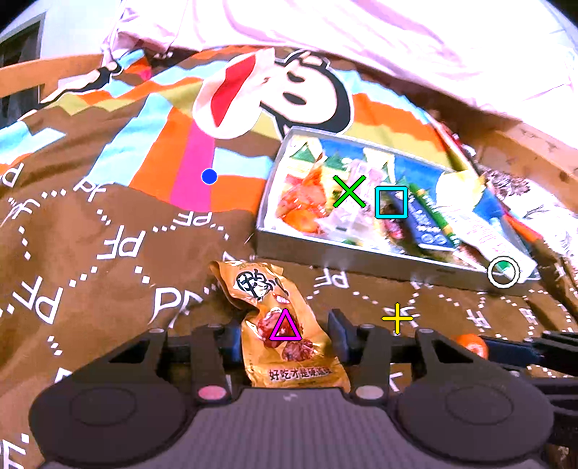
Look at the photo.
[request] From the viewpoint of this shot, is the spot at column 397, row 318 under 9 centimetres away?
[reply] No
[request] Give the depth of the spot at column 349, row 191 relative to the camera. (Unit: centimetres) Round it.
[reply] 26 centimetres
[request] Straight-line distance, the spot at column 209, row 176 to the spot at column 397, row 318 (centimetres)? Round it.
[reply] 24 centimetres
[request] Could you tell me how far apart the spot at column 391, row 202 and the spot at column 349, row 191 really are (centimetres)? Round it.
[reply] 9 centimetres
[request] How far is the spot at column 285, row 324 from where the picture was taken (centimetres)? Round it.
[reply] 13 centimetres
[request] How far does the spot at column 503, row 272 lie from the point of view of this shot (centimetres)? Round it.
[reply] 23 centimetres
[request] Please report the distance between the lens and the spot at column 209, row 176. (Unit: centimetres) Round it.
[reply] 28 centimetres
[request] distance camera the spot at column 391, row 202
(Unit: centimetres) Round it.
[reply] 32 centimetres
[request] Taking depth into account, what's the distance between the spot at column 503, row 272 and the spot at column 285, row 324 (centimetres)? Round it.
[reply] 25 centimetres
